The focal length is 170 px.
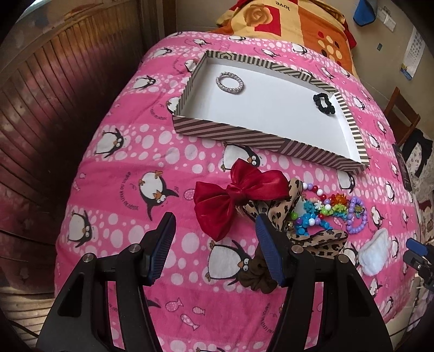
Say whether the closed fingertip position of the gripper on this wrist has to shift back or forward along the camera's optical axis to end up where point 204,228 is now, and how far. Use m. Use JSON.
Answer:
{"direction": "forward", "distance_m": 0.030}

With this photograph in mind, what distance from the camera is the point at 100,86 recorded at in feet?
1.078

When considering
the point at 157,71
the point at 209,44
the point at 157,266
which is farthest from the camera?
the point at 209,44

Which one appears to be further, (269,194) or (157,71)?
(157,71)

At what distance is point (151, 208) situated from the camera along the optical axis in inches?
7.15

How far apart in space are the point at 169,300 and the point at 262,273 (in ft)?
0.335

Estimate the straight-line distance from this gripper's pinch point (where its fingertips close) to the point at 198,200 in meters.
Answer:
0.055

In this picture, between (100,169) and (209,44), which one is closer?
(100,169)

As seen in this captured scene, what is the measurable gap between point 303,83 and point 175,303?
18.49 inches

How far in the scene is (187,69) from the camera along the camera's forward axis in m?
0.296

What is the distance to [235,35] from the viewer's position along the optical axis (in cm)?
42.2

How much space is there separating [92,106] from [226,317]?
0.519 meters

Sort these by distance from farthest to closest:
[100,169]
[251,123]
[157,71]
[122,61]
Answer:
[122,61] > [157,71] > [251,123] > [100,169]

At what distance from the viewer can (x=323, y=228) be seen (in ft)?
0.603

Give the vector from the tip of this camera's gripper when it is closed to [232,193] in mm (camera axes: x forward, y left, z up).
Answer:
(45, -19, 18)

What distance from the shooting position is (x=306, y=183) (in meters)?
0.212

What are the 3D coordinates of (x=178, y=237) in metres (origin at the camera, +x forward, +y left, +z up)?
(0.171, 0.039, -0.066)

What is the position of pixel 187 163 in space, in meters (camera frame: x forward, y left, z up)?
(0.210, 0.036, 0.018)

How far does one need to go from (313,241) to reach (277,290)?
7.2 centimetres

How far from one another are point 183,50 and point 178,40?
82mm

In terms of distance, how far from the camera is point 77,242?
0.485 feet

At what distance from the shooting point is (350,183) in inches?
8.73

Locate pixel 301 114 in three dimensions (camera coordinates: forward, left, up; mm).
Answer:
(271, -164, 120)

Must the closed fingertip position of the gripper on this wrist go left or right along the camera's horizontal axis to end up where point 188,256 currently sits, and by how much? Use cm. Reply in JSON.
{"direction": "left", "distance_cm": 2.8}

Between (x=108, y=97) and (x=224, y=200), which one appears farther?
(x=108, y=97)

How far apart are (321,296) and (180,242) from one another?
0.658 feet

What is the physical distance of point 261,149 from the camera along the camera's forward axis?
0.749ft
